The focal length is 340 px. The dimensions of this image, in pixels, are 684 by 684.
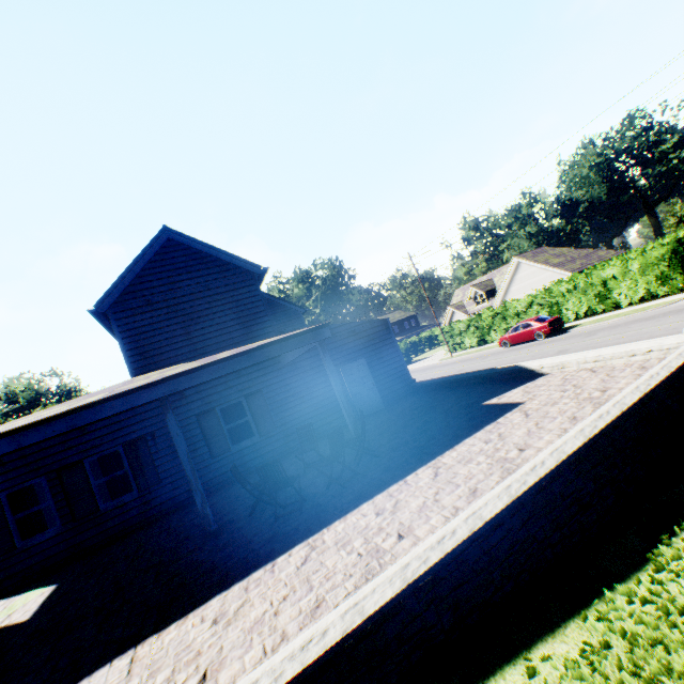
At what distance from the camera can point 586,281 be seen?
24.8m

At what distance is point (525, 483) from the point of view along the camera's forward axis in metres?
3.94

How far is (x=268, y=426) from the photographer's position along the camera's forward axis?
1266 cm

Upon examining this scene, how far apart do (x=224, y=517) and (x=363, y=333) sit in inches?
357

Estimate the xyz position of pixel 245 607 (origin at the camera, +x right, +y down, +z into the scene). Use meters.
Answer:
(-1.20, 3.30, 4.25)

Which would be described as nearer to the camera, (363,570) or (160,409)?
(363,570)

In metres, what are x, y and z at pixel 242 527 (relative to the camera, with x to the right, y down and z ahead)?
(-2.06, 3.81, 7.04)

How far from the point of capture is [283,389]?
13.2 m

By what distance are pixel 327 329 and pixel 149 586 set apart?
20.3ft

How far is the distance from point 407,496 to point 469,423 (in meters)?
3.03

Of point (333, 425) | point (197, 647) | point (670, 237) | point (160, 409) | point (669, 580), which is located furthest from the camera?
point (670, 237)

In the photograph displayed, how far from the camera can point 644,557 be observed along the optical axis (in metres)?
3.59

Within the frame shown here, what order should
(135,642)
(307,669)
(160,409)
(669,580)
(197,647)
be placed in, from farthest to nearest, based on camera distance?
1. (160,409)
2. (135,642)
3. (197,647)
4. (669,580)
5. (307,669)

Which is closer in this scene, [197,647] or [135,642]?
[197,647]

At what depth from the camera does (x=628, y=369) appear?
716cm

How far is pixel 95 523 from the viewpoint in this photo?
10234 mm

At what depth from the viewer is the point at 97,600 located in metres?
6.29

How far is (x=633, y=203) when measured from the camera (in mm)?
71500

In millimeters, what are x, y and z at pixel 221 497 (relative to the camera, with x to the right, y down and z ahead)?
(-3565, 4611, 10141)

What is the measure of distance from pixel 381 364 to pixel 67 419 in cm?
1101

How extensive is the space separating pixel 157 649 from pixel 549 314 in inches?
1225

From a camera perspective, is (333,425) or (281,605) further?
(333,425)

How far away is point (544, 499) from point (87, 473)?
478 inches
